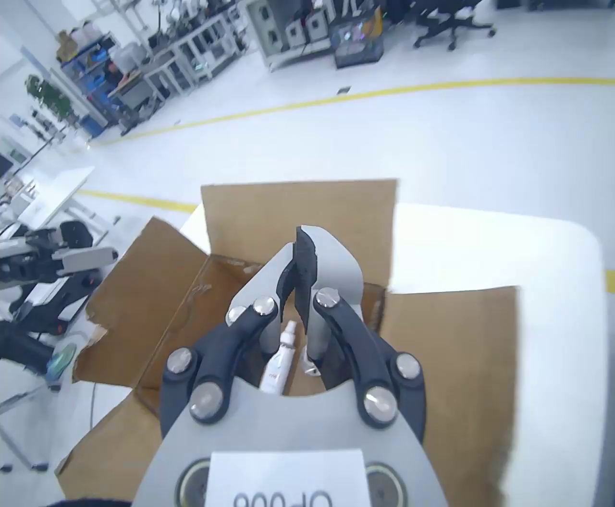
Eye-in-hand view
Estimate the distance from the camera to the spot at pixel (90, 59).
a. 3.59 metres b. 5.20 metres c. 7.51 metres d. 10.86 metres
a
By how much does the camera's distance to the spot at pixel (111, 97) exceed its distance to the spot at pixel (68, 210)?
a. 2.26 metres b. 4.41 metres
a
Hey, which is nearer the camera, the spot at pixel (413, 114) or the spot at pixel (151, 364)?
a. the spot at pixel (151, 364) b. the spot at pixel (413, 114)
a
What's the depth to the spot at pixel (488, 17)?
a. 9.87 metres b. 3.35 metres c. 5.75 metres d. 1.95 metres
d
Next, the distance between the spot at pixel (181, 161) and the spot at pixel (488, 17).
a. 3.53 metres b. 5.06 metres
a
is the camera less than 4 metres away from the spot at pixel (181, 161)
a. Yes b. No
a
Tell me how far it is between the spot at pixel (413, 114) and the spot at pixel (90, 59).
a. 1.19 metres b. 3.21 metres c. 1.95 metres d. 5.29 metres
d
